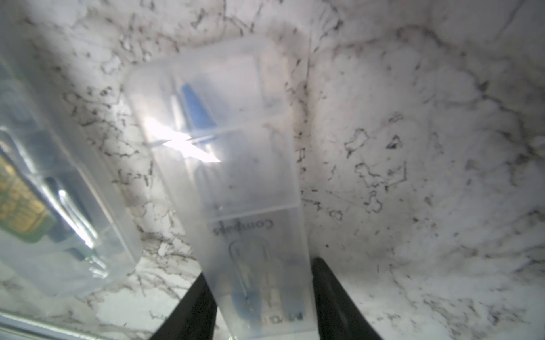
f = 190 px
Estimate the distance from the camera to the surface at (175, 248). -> 9.2 cm
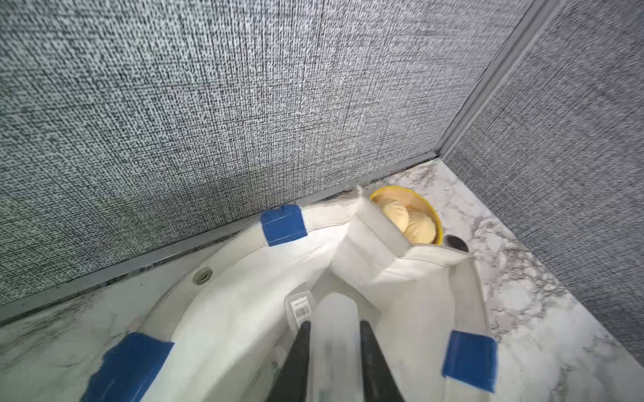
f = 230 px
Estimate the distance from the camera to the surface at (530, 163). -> 56.1 cm
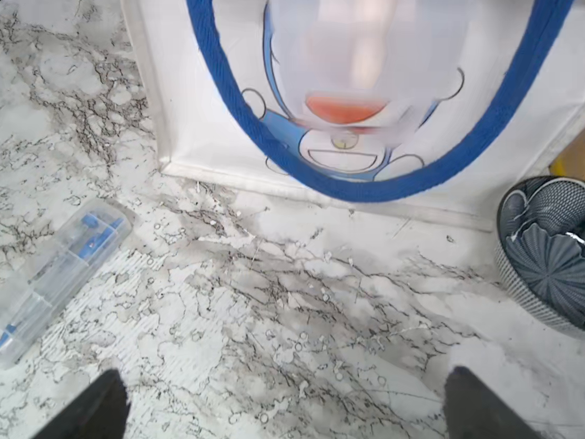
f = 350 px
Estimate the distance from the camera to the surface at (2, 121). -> 36.0 cm
